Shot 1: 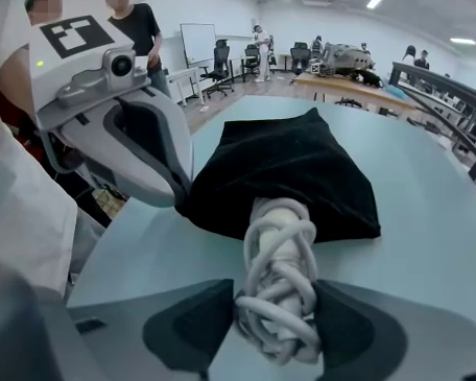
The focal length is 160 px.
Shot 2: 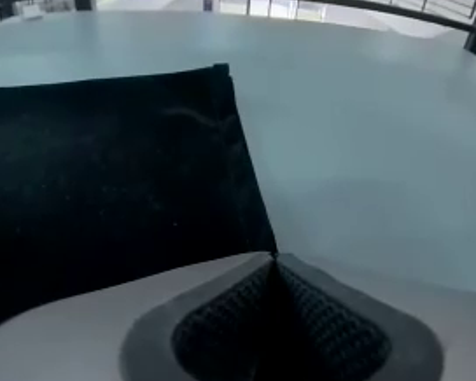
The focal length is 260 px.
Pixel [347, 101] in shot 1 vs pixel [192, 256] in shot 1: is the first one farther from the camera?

yes

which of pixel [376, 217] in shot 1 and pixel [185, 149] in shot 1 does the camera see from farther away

pixel [376, 217] in shot 1

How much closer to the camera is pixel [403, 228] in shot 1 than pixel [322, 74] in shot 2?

165 millimeters

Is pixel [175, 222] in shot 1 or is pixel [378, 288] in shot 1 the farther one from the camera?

pixel [175, 222] in shot 1

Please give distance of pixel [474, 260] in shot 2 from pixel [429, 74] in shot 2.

373 millimeters

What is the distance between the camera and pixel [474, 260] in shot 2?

140 millimeters

